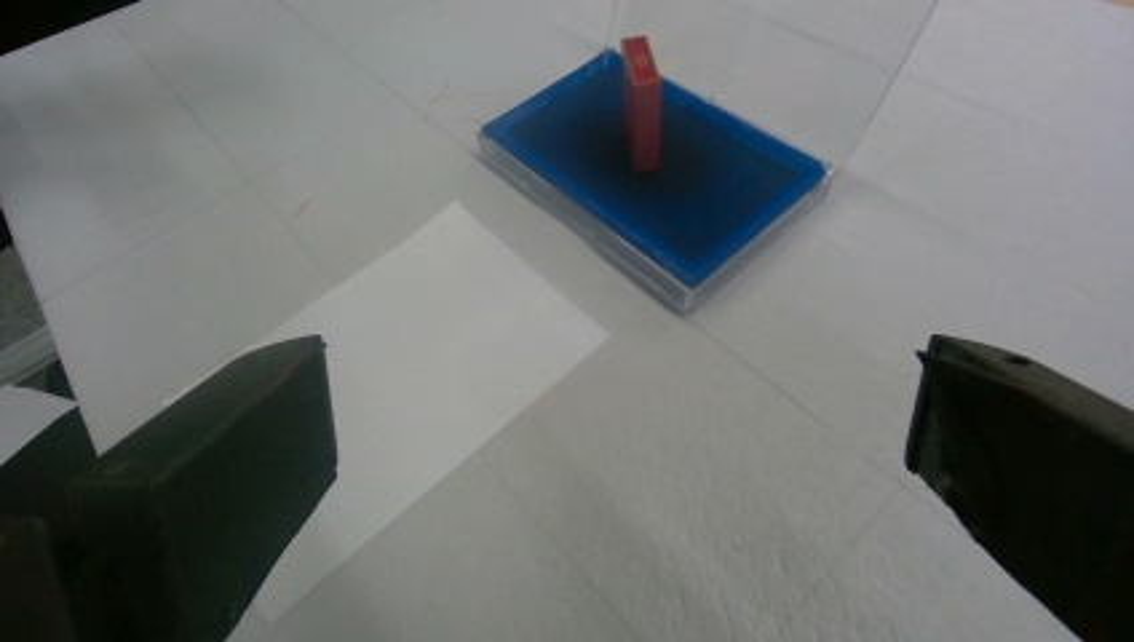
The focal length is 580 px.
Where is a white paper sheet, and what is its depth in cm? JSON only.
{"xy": [389, 362], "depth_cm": 22.9}
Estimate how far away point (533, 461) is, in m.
0.200
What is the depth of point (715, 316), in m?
0.224
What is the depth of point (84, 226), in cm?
29.3
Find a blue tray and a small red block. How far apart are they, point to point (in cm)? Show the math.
Blue tray: at (723, 201), depth ≈ 23.6 cm
Small red block: at (643, 102), depth ≈ 22.4 cm
Gap in the image plane ≈ 4.9 cm
Depth gap = 23.6 − 22.4 = 1.2 cm
Distance = √(gap in the image plane² + depth gap²) = √(4.9² + 1.2²) = 5.0 cm
